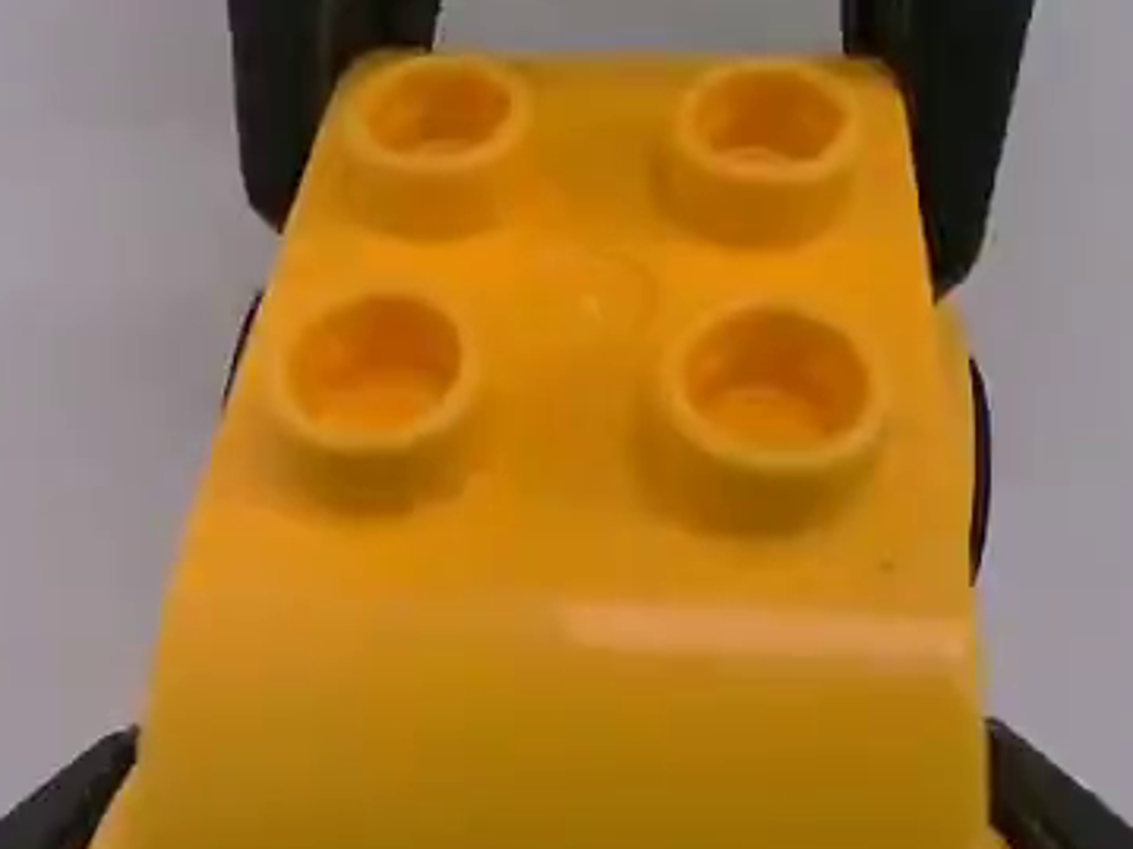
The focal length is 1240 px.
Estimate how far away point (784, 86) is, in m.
0.070
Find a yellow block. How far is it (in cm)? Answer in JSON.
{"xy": [560, 774], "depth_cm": 5.0}
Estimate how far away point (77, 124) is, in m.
0.156
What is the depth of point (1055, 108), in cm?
16.4
